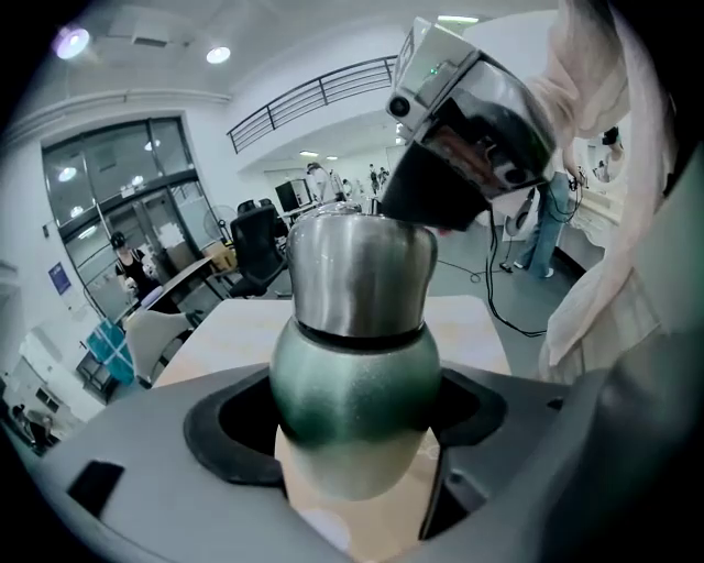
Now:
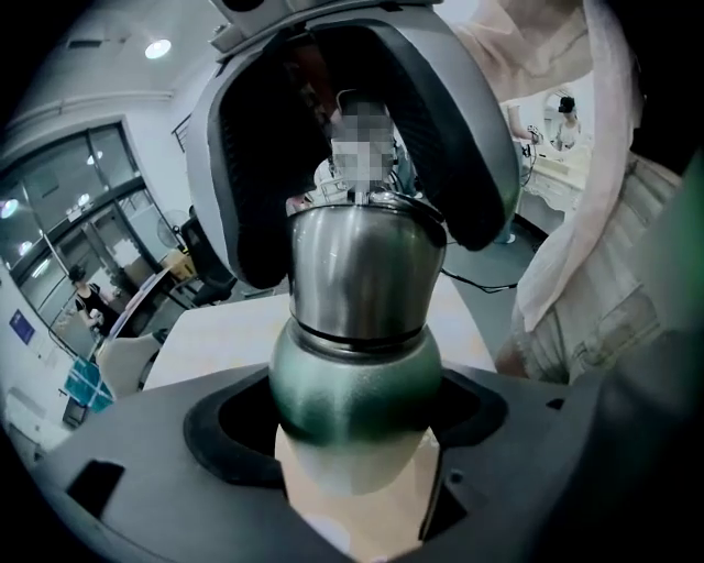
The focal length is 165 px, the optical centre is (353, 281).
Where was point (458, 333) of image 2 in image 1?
[487, 360]
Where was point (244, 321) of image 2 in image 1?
[285, 318]
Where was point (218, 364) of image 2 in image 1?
[254, 353]
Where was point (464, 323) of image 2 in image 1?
[495, 351]
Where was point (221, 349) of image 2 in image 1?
[259, 339]
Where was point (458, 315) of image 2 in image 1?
[490, 342]
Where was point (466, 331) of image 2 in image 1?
[496, 359]
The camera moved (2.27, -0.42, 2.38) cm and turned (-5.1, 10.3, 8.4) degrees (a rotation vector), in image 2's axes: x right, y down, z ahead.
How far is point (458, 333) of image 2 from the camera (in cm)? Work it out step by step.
Match in image 1: (487, 360)
Lens distortion: too large to triangulate
Depth ≈ 18.8 cm
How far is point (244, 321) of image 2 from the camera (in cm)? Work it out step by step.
Match in image 1: (285, 318)
Lens distortion: too large to triangulate
Depth ≈ 29.3 cm
